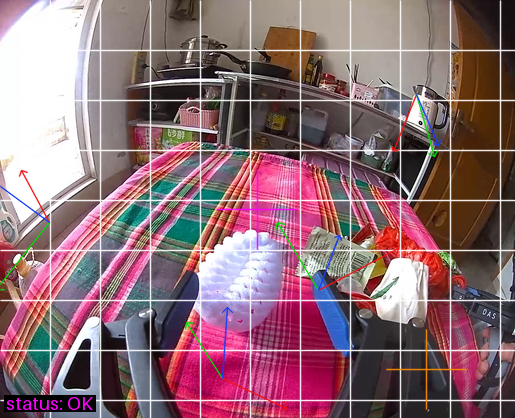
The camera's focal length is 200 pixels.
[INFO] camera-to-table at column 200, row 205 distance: 25.3 centimetres
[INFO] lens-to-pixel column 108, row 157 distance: 97.3 centimetres
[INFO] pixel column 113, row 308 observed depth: 12.4 centimetres
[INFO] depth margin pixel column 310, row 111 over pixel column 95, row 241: 82.4 centimetres
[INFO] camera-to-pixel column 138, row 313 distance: 6.6 centimetres
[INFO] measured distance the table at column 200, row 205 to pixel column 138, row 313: 19.7 centimetres
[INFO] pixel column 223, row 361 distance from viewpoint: 11.4 centimetres
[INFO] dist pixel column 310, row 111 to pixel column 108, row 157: 128.2 centimetres
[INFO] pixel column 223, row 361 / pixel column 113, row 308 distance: 10.2 centimetres
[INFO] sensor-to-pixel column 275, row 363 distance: 11.8 centimetres
